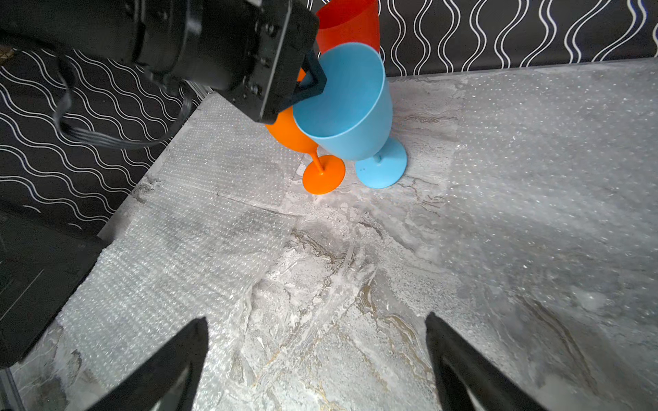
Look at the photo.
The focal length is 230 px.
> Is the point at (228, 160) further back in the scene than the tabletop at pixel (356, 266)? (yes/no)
Yes
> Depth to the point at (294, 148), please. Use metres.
About 0.311 metres
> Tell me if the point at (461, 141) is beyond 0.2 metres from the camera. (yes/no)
Yes
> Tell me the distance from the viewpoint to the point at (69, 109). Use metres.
About 0.512 metres
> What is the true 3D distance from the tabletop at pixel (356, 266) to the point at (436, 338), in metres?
About 0.207 metres
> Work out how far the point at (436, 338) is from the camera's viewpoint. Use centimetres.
About 8.6 centimetres
